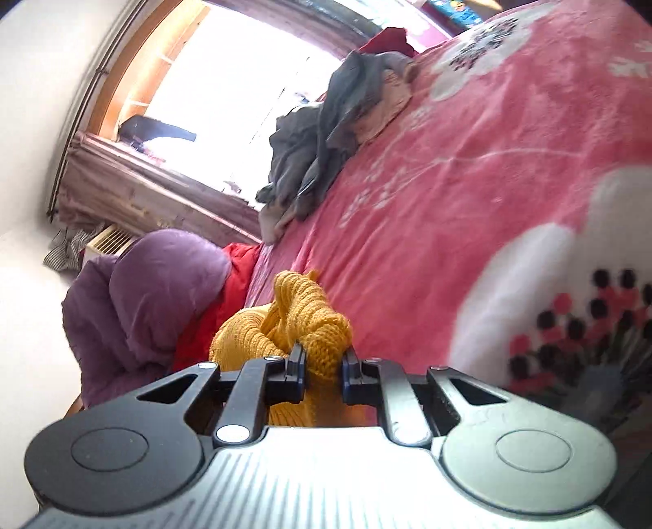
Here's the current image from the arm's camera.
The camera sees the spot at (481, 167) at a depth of 0.180 meters.
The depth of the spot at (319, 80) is 3.043 meters.
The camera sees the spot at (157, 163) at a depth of 2.058 meters.
